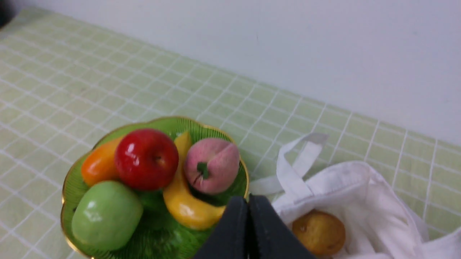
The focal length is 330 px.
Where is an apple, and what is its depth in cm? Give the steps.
Pixel: (146, 151)
Edges: (115, 159), (178, 159)
Apparent size = 178 - 115 = 63 px
Actual size ≈ 8.0 cm
Depth = focal length * actual size / apparent size = 330 * 8.0 / 63 = 41.9 cm
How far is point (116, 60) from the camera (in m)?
0.736
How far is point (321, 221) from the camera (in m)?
0.362
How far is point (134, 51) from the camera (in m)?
0.764
